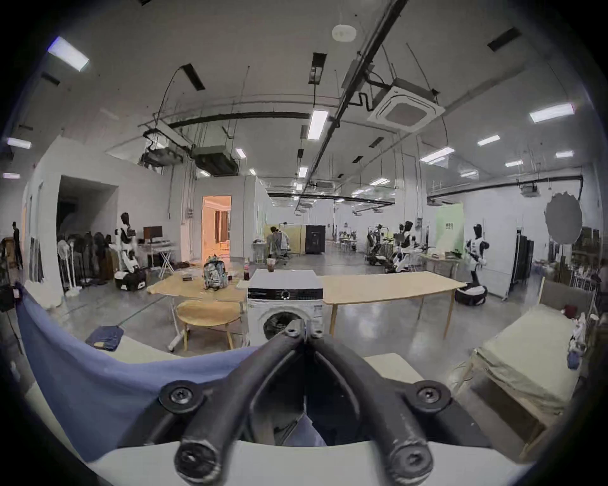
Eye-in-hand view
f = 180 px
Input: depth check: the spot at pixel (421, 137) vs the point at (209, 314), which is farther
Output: spot at pixel (421, 137)
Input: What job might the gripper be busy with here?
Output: Possibly handling laundry
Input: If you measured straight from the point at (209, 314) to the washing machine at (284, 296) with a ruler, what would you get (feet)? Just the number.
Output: 2.8
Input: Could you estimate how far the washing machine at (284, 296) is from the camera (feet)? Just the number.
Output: 4.2
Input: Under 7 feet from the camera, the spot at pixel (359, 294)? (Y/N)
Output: Y.
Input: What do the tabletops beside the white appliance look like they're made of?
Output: Light-coloured wood
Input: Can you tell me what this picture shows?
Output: It shows a large indoor workspace with tables, a front-loading washing machine, several robots in the background and a dark gripper in the foreground.
